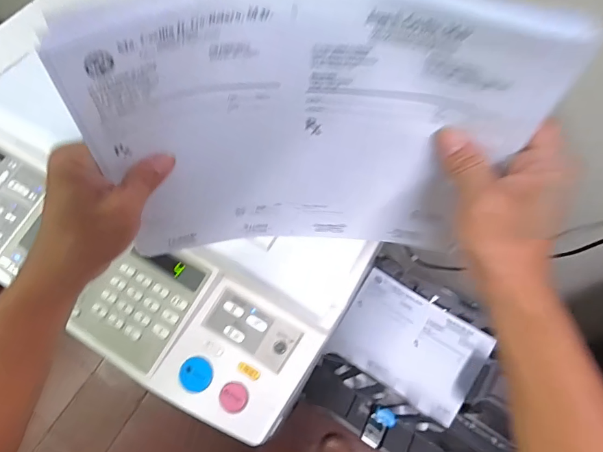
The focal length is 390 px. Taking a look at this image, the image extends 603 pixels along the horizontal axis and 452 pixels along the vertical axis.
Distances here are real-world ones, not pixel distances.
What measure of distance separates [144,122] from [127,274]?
0.225 meters

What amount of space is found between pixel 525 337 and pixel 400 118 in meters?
0.163

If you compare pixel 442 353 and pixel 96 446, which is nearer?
pixel 442 353

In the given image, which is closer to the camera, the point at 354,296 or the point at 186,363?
the point at 186,363

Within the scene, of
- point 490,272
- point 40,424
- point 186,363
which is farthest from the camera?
point 40,424

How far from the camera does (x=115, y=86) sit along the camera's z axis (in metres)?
0.221

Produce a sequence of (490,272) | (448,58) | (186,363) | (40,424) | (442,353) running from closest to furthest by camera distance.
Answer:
1. (448,58)
2. (490,272)
3. (186,363)
4. (442,353)
5. (40,424)

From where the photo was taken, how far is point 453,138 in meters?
0.271

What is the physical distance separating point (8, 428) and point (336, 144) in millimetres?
309

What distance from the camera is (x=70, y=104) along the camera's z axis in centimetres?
21.3

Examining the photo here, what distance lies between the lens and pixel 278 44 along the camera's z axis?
241 millimetres

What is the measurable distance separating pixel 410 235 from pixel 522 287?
12.4 cm

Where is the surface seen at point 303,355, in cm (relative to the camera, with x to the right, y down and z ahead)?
(0.1, 13.2, 39.4)

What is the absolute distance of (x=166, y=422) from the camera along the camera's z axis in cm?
124.3

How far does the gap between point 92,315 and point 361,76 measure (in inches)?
14.22

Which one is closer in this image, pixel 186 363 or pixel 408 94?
pixel 408 94

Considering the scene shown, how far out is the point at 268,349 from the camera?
39.9 cm

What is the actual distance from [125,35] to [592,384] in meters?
0.332

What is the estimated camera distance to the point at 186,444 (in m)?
1.226

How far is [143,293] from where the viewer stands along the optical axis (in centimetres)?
41.3

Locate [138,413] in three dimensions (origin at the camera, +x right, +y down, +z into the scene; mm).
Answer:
(-536, 614, 1229)

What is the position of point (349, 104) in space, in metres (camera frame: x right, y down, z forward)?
(0.032, -0.082, 0.273)

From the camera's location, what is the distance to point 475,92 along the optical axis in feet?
0.798
